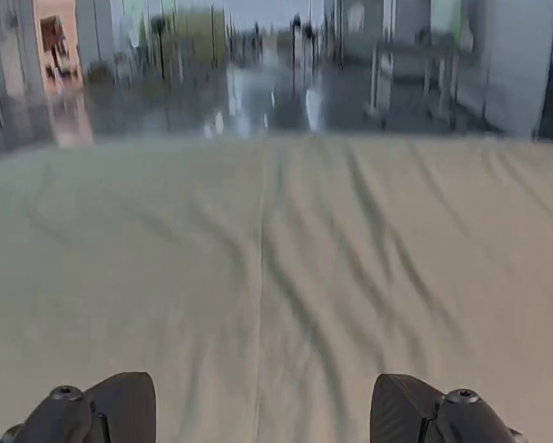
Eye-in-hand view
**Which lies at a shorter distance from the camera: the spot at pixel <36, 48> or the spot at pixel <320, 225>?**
the spot at pixel <320, 225>

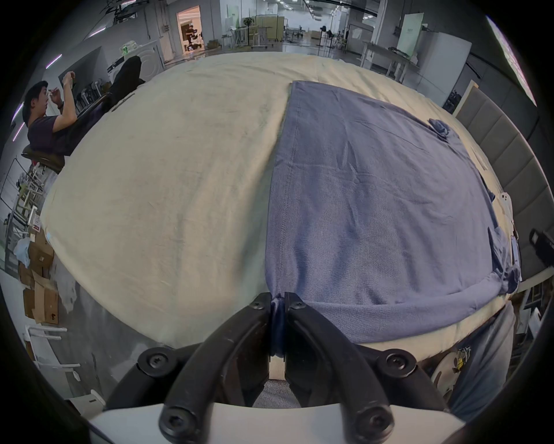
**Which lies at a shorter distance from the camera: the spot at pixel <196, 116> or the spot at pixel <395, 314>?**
the spot at pixel <395, 314>

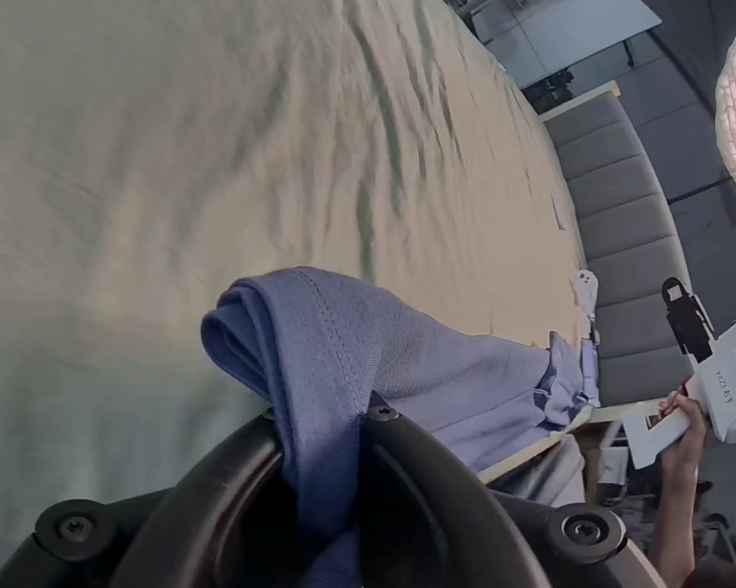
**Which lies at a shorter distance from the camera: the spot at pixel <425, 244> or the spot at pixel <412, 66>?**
the spot at pixel <425, 244>

